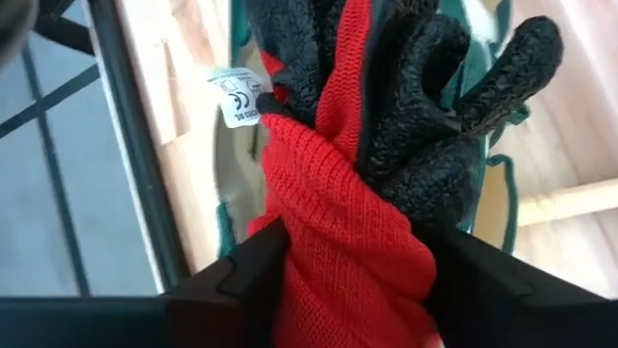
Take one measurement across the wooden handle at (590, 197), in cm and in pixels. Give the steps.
Real size: about 1.8 cm
Endpoints: (588, 184), (594, 212)
Size in pixels = sqrt((594 - 588)^2 + (212 - 184)^2) = 29 px
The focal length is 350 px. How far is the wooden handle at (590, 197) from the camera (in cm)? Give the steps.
Depth = focal length * real size / size in pixels = 350 * 1.8 / 29 = 21.7 cm
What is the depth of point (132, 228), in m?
1.60
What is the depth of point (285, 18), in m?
0.09
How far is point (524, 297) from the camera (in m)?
0.06
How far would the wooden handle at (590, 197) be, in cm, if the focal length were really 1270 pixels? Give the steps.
Depth = focal length * real size / size in pixels = 1270 * 1.8 / 29 = 78.8 cm
